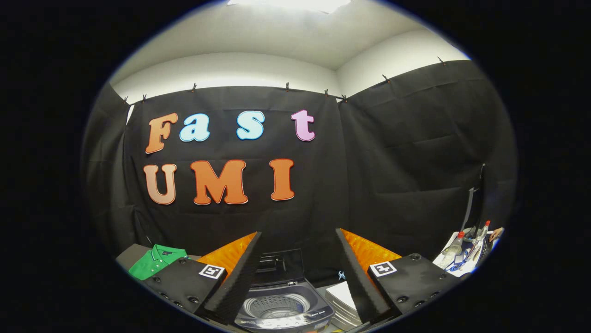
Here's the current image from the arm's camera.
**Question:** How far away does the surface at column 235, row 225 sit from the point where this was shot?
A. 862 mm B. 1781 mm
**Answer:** A

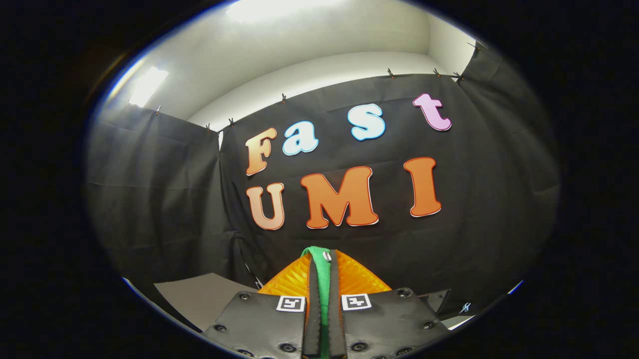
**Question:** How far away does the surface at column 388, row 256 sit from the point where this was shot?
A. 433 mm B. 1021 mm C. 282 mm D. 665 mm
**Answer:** D

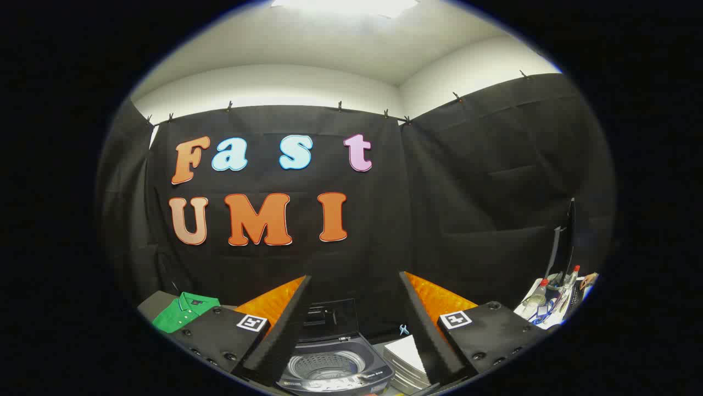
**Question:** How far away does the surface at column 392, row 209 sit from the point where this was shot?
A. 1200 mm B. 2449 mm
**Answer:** A

